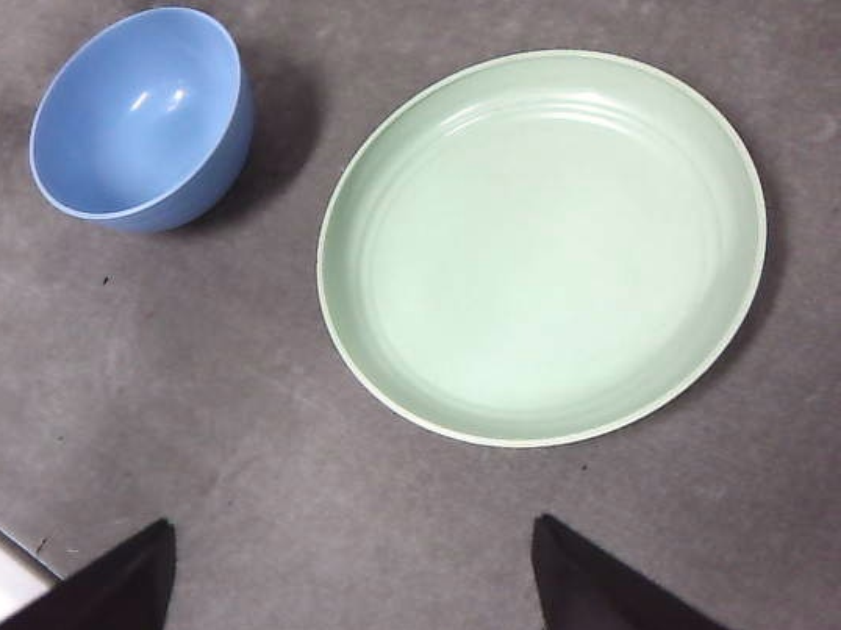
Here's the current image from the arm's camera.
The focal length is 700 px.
Operator: Tell me the width of the plate in the real world.
[1] 5.4 cm
[2] 38.8 cm
[3] 20.1 cm
[4] 10.4 cm
Robot: 3
Operator: depth of the plate
[1] 19.0 cm
[2] 34.7 cm
Robot: 2
